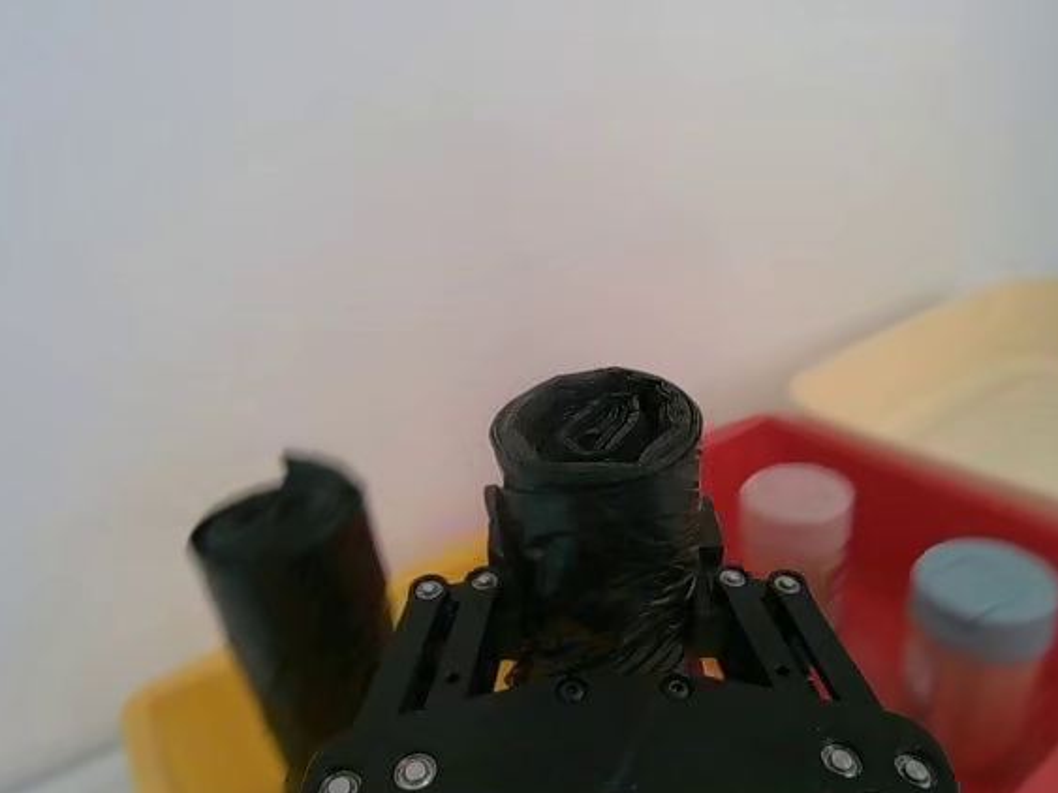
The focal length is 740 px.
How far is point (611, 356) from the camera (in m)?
0.436
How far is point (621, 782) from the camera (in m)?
0.101
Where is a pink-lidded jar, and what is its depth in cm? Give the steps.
Pixel: (795, 506)
Endpoints: (741, 533), (845, 546)
Apparent span = sqrt((845 - 741)^2 + (546 - 533)^2) = 105 px
Physical span: about 4.4 cm
Depth = focal length * physical span / apparent span = 740 * 4.4 / 105 = 31.0 cm
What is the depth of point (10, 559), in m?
0.287
